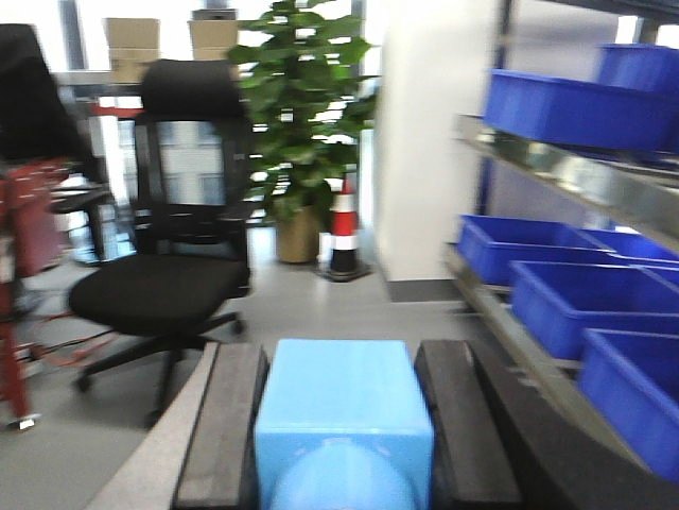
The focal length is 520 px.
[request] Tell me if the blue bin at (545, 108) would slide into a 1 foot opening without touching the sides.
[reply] yes
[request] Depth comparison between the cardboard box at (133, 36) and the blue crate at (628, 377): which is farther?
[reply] the cardboard box
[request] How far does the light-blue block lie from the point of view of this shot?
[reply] roughly 0.3 feet
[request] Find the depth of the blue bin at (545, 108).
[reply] roughly 4.6 feet
